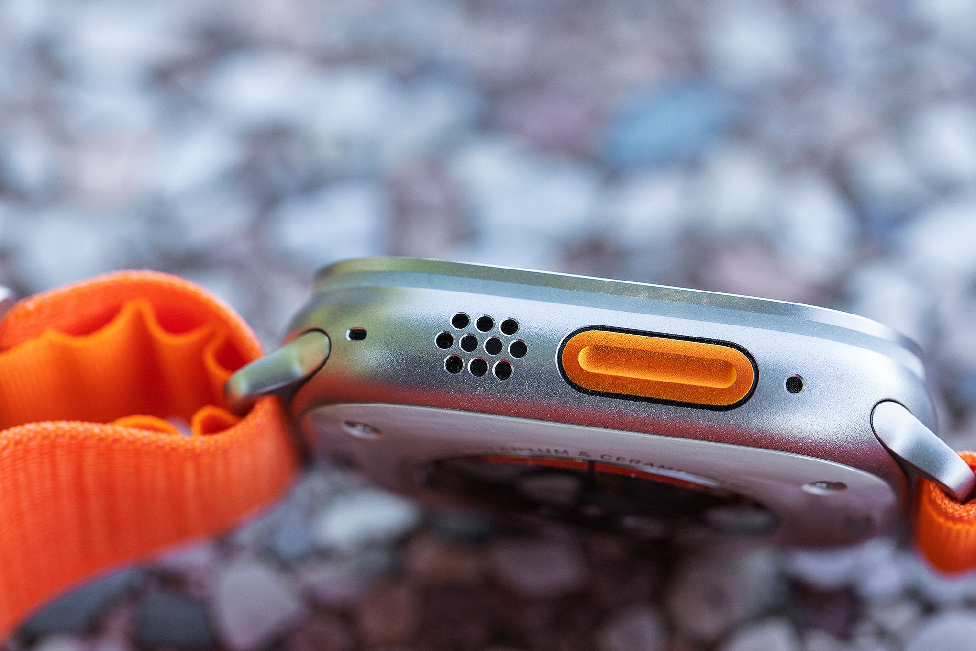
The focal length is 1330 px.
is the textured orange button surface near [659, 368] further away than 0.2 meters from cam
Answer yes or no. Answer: no
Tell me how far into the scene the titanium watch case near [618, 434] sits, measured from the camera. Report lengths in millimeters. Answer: around 103 millimeters
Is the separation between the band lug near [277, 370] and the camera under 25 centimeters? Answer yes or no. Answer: yes
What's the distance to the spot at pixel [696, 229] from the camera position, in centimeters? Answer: around 15.1 centimeters
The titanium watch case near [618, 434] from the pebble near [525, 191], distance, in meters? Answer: around 0.056 meters
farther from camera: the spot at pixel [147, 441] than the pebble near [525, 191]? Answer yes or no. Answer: no
